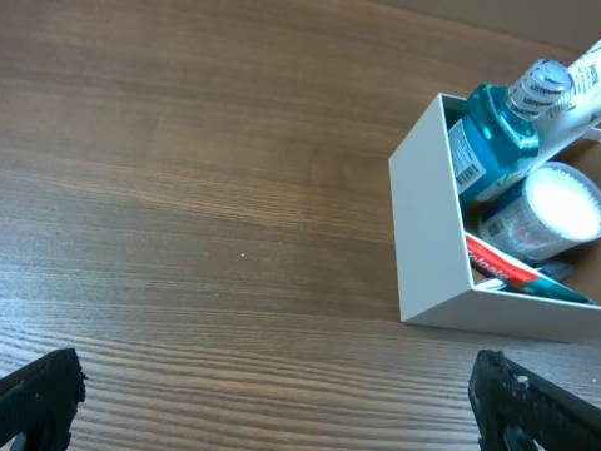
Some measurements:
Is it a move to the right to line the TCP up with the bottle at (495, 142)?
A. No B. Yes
B

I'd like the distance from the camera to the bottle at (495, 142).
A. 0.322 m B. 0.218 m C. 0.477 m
A

